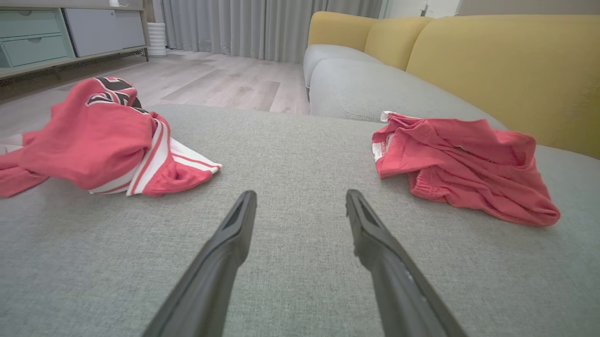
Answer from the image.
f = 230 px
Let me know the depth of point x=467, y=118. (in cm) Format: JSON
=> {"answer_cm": 64.6}
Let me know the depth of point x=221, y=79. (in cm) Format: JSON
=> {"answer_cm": 210.0}
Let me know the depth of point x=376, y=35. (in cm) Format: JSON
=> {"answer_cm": 217.4}
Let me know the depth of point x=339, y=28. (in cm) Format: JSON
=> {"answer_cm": 245.2}
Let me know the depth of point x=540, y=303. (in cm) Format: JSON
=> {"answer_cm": 16.0}
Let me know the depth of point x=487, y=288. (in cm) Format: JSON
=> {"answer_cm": 16.6}
